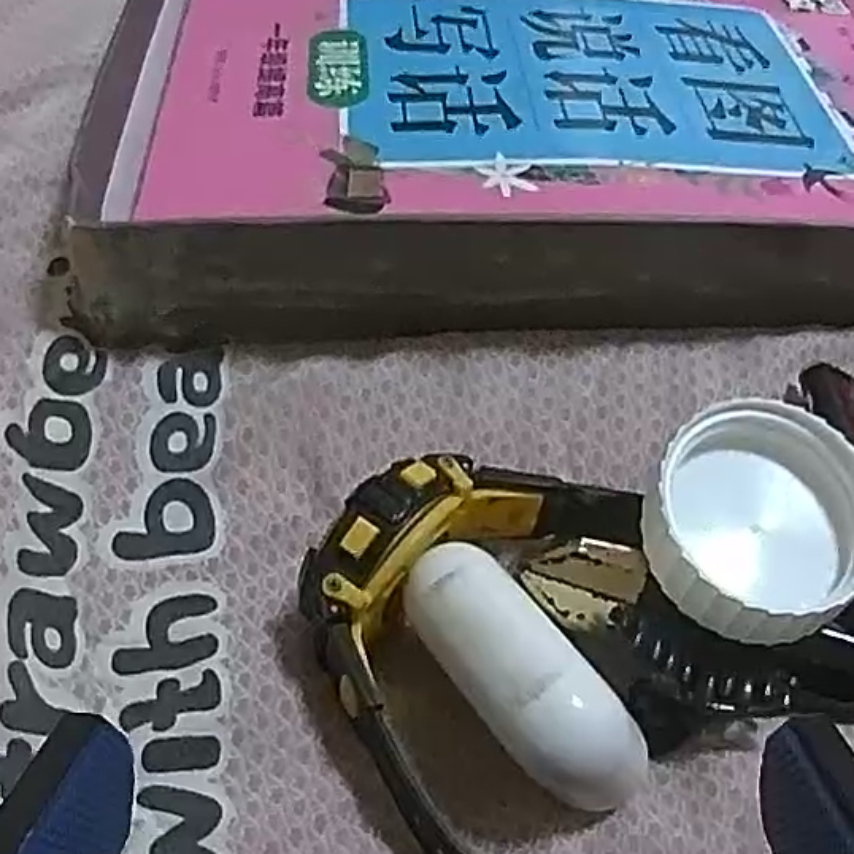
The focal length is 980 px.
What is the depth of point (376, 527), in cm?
18.8
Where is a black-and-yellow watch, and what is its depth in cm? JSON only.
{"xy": [386, 548], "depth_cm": 18.8}
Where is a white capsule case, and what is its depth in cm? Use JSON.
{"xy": [529, 675], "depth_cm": 16.8}
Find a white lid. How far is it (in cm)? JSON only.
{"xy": [767, 532], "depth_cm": 19.8}
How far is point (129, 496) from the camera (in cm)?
21.4
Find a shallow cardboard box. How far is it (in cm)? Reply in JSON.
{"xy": [569, 297], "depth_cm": 23.9}
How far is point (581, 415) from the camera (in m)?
0.234
